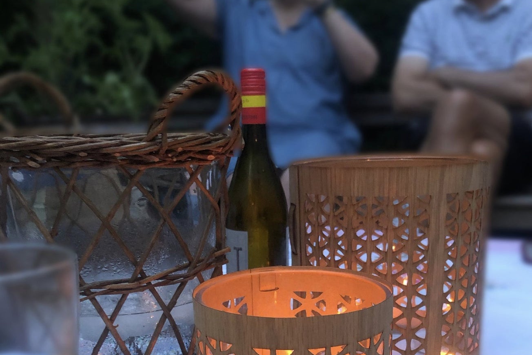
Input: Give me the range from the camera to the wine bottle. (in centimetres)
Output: 95.6 cm.
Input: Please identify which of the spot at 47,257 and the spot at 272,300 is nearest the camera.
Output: The spot at 47,257.
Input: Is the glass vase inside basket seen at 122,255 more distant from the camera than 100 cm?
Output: No.
